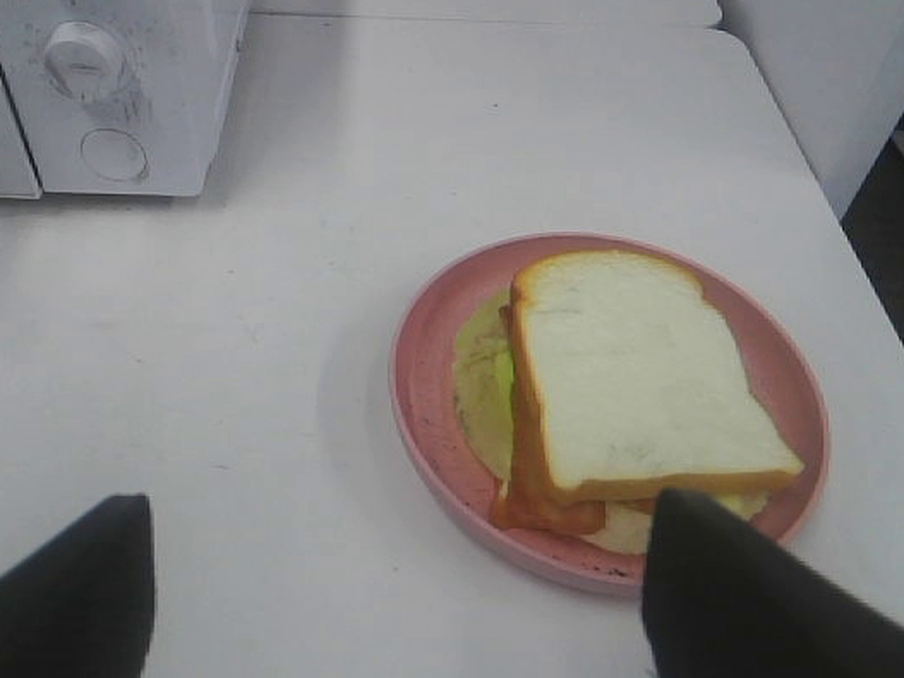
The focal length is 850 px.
Q: Quick one: lateral offset from the jaws to the sandwich at (633, 383)? (Unit: mm) Roughly is fine.
A: 110 mm right, roughly.
Q: The round pink plate at (422, 402) is on the left or the right of the end effector?
A: The round pink plate at (422, 402)? right.
Q: Would the gripper still be short of the round pink plate at (422, 402) after advancing 100 mm in the direction it points?
A: Yes
Q: Ignoring left-right and up-down, how far ahead of the fingers along the gripper's axis is the sandwich at (633, 383)? (Unit: mm) Roughly is fine.
A: 247 mm from the fingertips.
